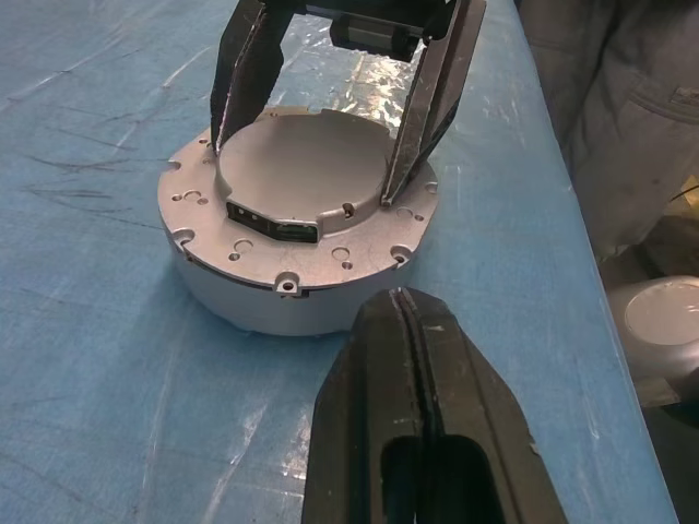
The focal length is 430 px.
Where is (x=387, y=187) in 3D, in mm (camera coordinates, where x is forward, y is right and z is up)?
(133, 12, 25)

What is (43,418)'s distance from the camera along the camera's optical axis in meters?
0.122

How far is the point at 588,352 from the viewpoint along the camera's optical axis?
0.515ft

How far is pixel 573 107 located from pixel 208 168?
2.099 feet

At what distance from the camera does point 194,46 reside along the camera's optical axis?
11.32 inches

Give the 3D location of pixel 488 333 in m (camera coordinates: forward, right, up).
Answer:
(0.158, 0.052, -0.024)

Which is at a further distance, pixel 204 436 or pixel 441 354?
pixel 204 436

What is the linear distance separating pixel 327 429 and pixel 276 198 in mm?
81

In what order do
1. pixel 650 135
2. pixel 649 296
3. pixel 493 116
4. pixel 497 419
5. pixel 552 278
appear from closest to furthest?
pixel 497 419 < pixel 552 278 < pixel 493 116 < pixel 649 296 < pixel 650 135

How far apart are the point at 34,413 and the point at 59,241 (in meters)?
0.071

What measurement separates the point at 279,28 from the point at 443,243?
4.19 inches

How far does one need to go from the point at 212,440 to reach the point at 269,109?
4.61 inches

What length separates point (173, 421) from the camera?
12.6 centimetres

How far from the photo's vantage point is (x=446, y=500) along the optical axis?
6.2 cm

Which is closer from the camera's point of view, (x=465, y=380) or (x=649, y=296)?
(x=465, y=380)

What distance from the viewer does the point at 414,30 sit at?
15.3 centimetres

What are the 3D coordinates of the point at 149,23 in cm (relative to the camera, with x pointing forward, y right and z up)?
(30.4, -14.3, 17.6)

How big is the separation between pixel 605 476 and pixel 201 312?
13.9cm

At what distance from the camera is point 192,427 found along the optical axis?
0.411 ft

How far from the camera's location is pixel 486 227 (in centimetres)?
19.6

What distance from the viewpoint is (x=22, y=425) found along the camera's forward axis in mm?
120

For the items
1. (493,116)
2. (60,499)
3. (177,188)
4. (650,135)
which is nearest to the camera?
(60,499)
